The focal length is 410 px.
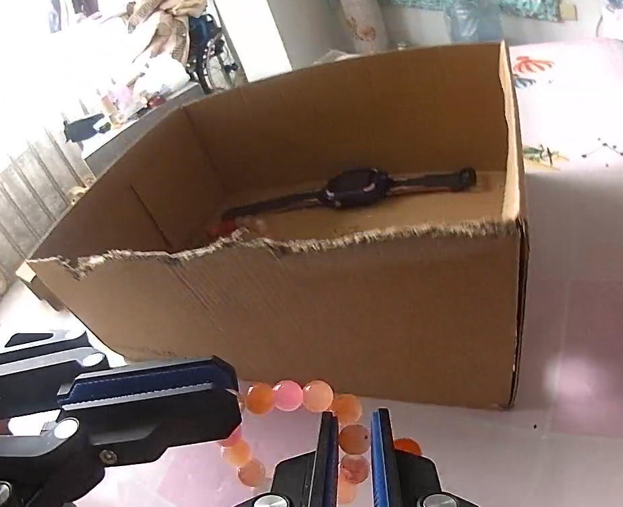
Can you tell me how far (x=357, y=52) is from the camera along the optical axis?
6.185ft

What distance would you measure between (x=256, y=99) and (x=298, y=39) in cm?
157.7

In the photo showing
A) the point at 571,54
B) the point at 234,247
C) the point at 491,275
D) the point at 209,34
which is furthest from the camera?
the point at 209,34

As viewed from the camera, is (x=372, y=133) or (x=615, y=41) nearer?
(x=372, y=133)

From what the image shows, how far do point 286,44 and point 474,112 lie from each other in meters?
1.585

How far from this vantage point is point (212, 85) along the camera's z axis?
194.0 cm

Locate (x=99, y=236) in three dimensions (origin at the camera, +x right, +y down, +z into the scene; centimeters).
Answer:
(-16.3, -1.9, 28.9)

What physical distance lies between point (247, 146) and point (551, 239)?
26.8 centimetres

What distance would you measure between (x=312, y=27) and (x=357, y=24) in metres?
0.222

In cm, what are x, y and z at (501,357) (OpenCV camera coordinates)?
(6.9, 3.6, 13.5)

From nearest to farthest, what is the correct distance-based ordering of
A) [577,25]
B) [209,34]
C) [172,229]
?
1. [172,229]
2. [577,25]
3. [209,34]

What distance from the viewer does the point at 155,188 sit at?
0.339 meters

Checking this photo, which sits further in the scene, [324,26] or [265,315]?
[324,26]

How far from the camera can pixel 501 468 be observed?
0.477ft

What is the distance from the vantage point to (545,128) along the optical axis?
32.0cm

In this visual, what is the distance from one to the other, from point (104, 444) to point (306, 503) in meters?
0.063

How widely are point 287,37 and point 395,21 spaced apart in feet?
1.885

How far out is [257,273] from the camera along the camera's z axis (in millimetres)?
146

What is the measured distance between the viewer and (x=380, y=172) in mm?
327

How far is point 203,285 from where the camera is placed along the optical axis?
0.164 meters

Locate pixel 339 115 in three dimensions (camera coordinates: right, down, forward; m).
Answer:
(0.021, -0.114, 0.327)

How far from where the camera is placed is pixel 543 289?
200mm

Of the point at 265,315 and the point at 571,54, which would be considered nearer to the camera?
the point at 265,315
